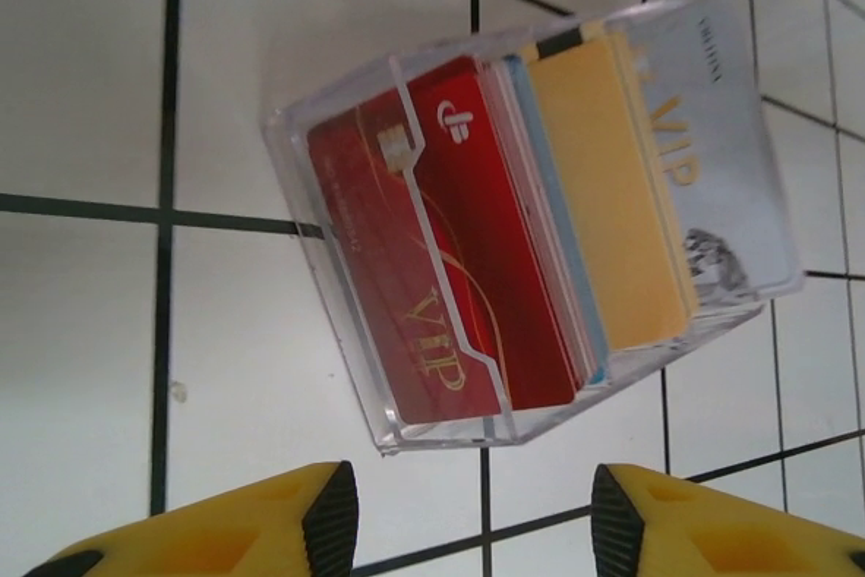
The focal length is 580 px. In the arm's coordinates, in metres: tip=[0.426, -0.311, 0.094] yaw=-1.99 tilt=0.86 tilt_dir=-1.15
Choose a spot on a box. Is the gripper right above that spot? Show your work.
Box: pixel (384, 422)
Spot straight below the gripper: (289, 435)
Offset right in the image ≈ 0.029 m
Offset up in the image ≈ 0.002 m
Image right, in the arm's axes = (cos(yaw), sin(yaw)) = (cos(-1.99), sin(-1.99)) = (-0.407, -0.913)
Image up, in the arm's axes = (-sin(yaw), cos(yaw)) = (0.913, -0.407)
Move = offset right × image right + offset up × image up = 0.029 × (-0.407, -0.913) + 0.002 × (0.913, -0.407) = (-0.010, -0.027) m
Target = tip + move = (0.426, -0.311) + (-0.010, -0.027) = (0.416, -0.338) m
Distance to move = √((-0.010)² + (-0.027)²) = 0.029 m
Lined up (within 0.02 m)? 0.029 ≥ 0.02, so no
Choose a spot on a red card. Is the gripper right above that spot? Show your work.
Red card: pixel (439, 246)
Spot straight below the gripper: (289, 435)
Offset right in the image ≈ 0.022 m
Offset up in the image ≈ 0.049 m
Image right, in the arm's axes = (cos(yaw), sin(yaw)) = (cos(-1.99), sin(-1.99)) = (-0.407, -0.913)
Image up, in the arm's axes = (-sin(yaw), cos(yaw)) = (0.913, -0.407)
Move = offset right × image right + offset up × image up = 0.022 × (-0.407, -0.913) + 0.049 × (0.913, -0.407) = (0.036, -0.040) m
Target = tip + move = (0.426, -0.311) + (0.036, -0.040) = (0.462, -0.351) m
Distance to move = √(0.036² + (-0.040)²) = 0.054 m
Lined up (within 0.02 m)? 0.054 ≥ 0.02, so no
